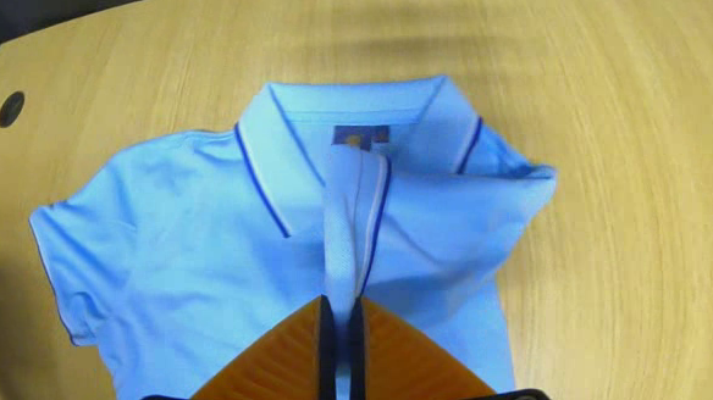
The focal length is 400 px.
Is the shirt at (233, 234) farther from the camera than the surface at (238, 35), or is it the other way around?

the surface at (238, 35)

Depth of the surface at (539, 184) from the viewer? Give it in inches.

8.4 inches

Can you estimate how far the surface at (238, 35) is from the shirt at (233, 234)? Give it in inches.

8.2 inches

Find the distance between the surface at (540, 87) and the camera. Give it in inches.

10.6 inches

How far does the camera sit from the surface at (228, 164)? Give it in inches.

10.8 inches

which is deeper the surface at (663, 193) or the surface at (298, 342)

the surface at (663, 193)

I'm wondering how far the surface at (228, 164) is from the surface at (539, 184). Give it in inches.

8.3 inches

